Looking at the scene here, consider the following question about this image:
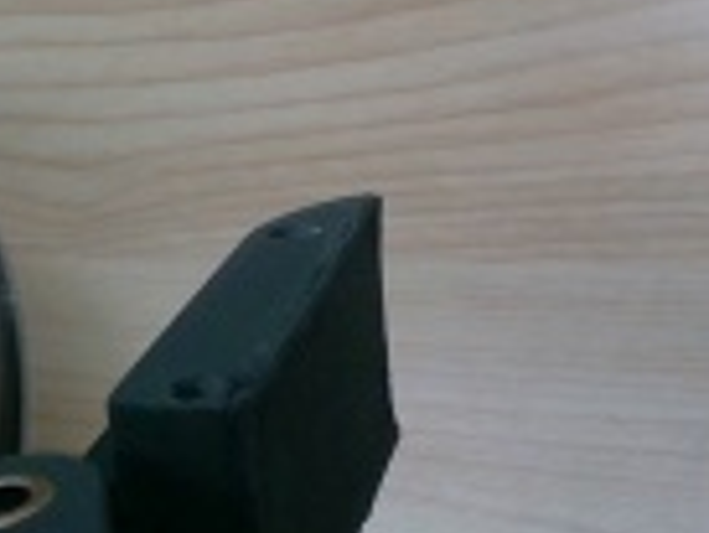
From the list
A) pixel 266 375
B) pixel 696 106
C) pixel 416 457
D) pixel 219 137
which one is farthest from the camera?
pixel 219 137

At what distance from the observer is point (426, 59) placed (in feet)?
0.682

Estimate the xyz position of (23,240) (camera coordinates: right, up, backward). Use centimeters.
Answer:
(-5.4, 0.5, -20.8)

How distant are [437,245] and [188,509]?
114mm

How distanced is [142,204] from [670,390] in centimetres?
9.7

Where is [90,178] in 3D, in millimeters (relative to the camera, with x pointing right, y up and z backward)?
(-44, 16, -212)

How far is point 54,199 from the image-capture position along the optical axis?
21.1 centimetres

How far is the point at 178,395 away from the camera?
74 mm

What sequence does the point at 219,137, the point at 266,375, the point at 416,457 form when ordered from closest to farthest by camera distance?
the point at 266,375 < the point at 416,457 < the point at 219,137

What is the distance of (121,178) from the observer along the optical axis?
0.210 metres

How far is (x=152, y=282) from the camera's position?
0.195 m

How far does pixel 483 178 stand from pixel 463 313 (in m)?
0.026

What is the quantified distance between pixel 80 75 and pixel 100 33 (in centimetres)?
1.0

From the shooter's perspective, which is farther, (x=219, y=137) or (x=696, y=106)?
(x=219, y=137)

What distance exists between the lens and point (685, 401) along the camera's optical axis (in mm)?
158

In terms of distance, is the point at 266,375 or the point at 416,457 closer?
the point at 266,375

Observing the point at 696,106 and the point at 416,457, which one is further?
the point at 696,106

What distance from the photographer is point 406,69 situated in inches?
8.17

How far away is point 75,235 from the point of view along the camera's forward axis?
0.205 m

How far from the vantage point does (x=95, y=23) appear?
0.235m

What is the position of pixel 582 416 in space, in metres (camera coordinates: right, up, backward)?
(0.033, -0.022, -0.161)

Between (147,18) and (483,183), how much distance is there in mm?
82

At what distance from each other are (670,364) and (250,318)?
0.317 feet
